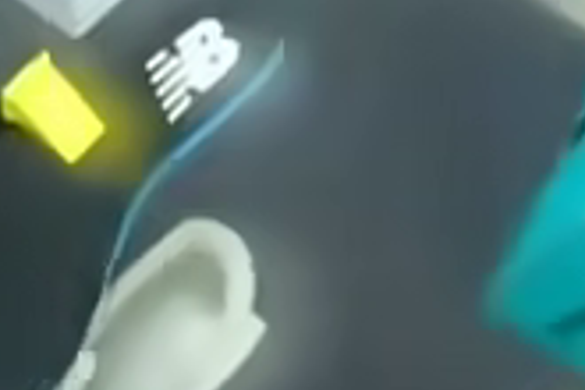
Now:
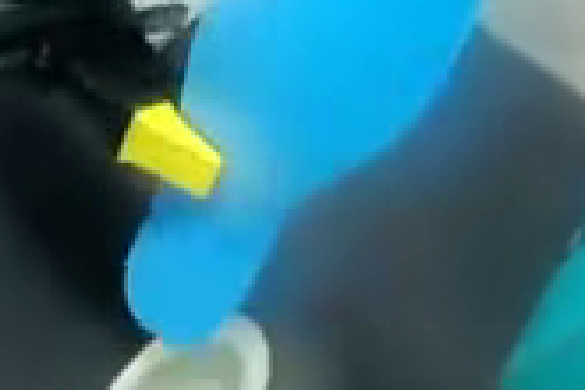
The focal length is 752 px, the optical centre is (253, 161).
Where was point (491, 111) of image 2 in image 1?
[476, 34]
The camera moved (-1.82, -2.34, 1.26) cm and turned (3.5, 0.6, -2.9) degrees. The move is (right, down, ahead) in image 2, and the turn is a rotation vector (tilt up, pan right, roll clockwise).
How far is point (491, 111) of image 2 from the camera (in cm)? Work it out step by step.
Same point in image 1: (476, 34)
Lens distortion: too large to triangulate
Depth ≈ 65.6 cm
